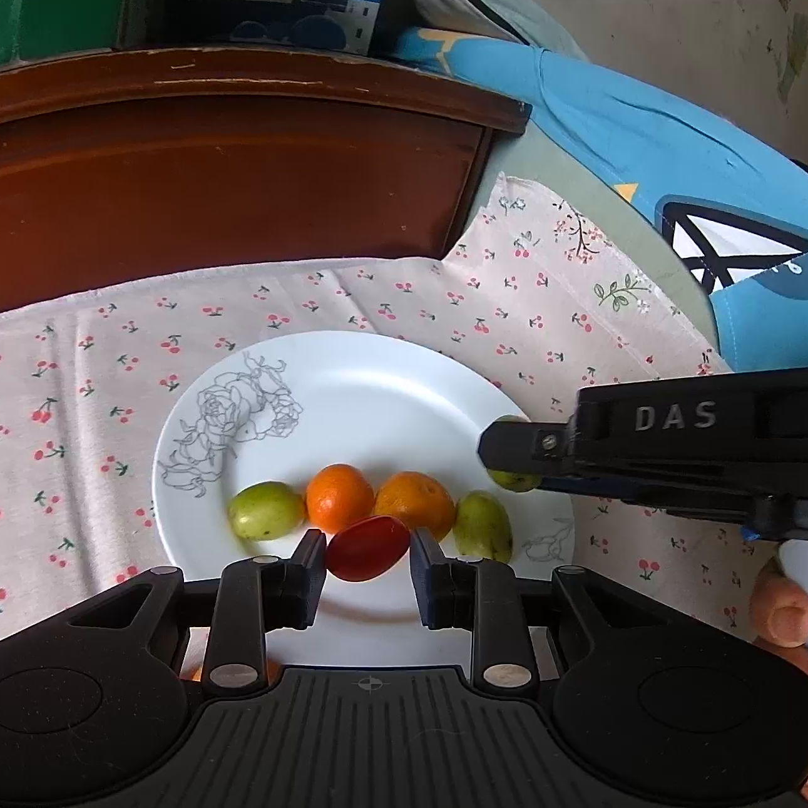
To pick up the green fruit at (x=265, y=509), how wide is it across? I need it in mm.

32 mm

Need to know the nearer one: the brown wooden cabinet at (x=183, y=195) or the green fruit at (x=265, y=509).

the green fruit

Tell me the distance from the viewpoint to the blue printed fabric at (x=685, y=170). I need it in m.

0.221 m

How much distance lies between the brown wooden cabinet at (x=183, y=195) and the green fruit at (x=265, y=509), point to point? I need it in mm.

216 mm

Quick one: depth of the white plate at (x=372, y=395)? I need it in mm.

267 mm

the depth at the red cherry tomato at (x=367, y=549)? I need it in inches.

5.7 in

